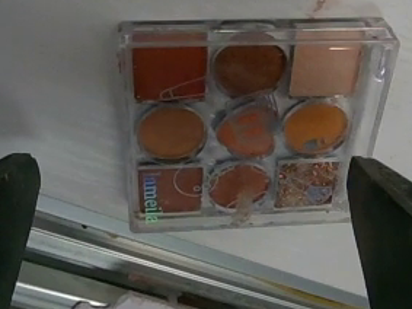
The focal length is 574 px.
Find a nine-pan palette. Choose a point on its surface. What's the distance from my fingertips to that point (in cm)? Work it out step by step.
Where the fingertips would meet: at (189, 166), depth ≈ 14.9 cm
Nine-pan palette: at (251, 123), depth ≈ 16.0 cm
Forward = object depth - fingertip depth = 16.0 - 14.9 = 1.1 cm
Right of the fingertips ≈ 1.7 cm
Down from the fingertips ≈ -1.1 cm
Distance = √(forward² + right² + down²) = √(1.1² + 1.7² + (-1.1)²) = 2.3 cm
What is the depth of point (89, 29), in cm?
14.4
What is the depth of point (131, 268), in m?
0.20
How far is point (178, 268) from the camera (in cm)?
20.3
